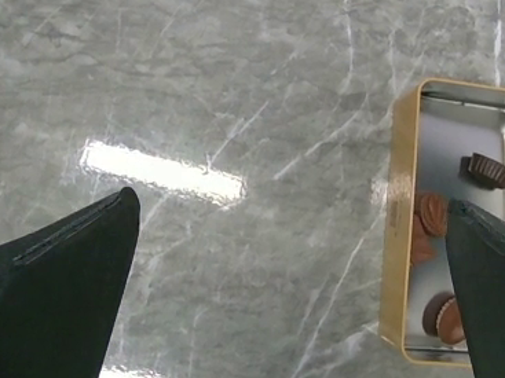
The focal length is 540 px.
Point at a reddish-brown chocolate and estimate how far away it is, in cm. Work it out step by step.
Pixel: (431, 205)
Opposite edges: (431, 193), (431, 235)
Span in pixels = 235 - 193 = 42 px
Actual span ≈ 3.1 cm
Distance from the camera = focal length * actual span / span in pixels = 540 * 3.1 / 42 = 39.9 cm
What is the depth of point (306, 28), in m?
0.415
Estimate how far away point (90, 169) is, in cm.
37.2
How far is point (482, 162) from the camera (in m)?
0.402
